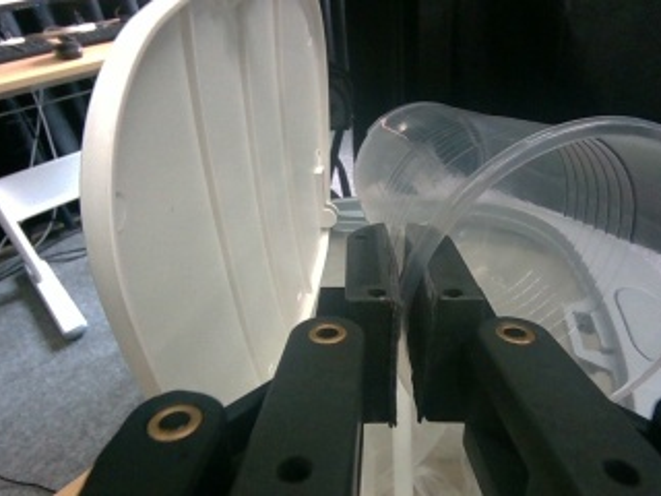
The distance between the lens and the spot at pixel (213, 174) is 5.0 inches.
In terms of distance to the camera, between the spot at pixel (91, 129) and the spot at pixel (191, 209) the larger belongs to the spot at pixel (191, 209).
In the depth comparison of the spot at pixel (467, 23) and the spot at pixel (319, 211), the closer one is the spot at pixel (319, 211).
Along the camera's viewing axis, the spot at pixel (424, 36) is 51.0 inches out.
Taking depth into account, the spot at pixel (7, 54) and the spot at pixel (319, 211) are 53.2 inches apart.
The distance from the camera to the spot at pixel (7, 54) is 47.1 inches.
